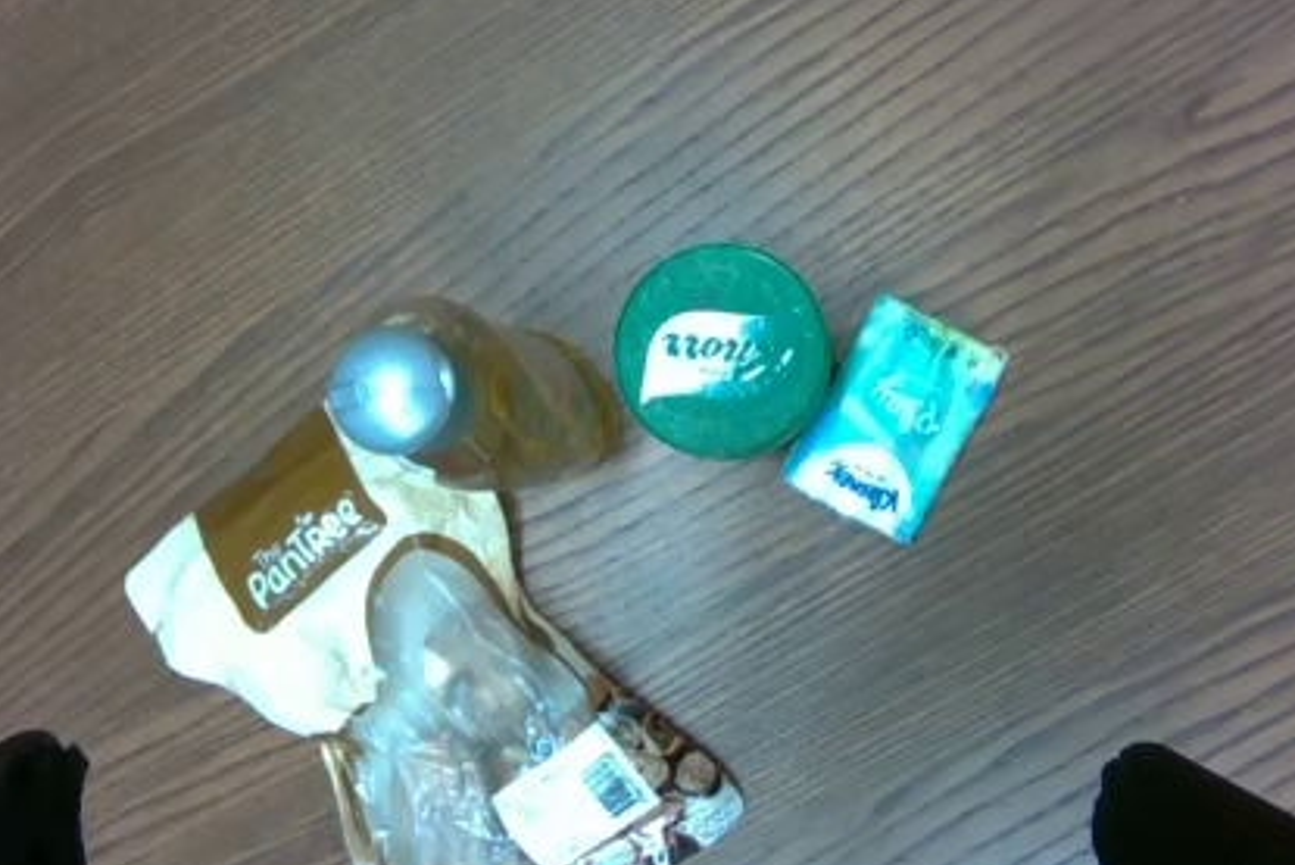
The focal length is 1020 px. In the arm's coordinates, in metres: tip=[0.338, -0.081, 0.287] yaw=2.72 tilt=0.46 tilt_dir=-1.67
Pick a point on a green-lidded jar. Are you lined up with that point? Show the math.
Green-lidded jar: pixel (725, 345)
Spot straight below the gripper: (741, 517)
Offset right in the image ≈ -0.001 m
Offset up in the image ≈ 0.059 m
Image right, in the arm's axes = (cos(yaw), sin(yaw)) = (cos(2.72), sin(2.72)) = (-0.912, 0.409)
Image up, in the arm's axes = (-sin(yaw), cos(yaw)) = (-0.409, -0.912)
Move = offset right × image right + offset up × image up = -0.001 × (-0.912, 0.409) + 0.059 × (-0.409, -0.912) = (-0.023, -0.054) m
Goal = tip + move = (0.338, -0.081) + (-0.023, -0.054) = (0.315, -0.135) m
Length of the move = √((-0.023)² + (-0.054)²) = 0.059 m
Lined up (within 0.02 m)? 0.059 ≥ 0.02, so no
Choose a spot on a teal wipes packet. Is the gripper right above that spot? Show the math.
Teal wipes packet: pixel (878, 451)
Spot straight below the gripper: (741, 517)
Offset right in the image ≈ 0.049 m
Offset up in the image ≈ 0.026 m
Image right, in the arm's axes = (cos(yaw), sin(yaw)) = (cos(2.72), sin(2.72)) = (-0.912, 0.409)
Image up, in the arm's axes = (-sin(yaw), cos(yaw)) = (-0.409, -0.912)
Move = offset right × image right + offset up × image up = 0.049 × (-0.912, 0.409) + 0.026 × (-0.409, -0.912) = (-0.055, -0.004) m
Goal = tip + move = (0.338, -0.081) + (-0.055, -0.004) = (0.283, -0.085) m
Length of the move = √((-0.055)² + (-0.004)²) = 0.055 m
Lined up (within 0.02 m)? 0.055 ≥ 0.02, so no
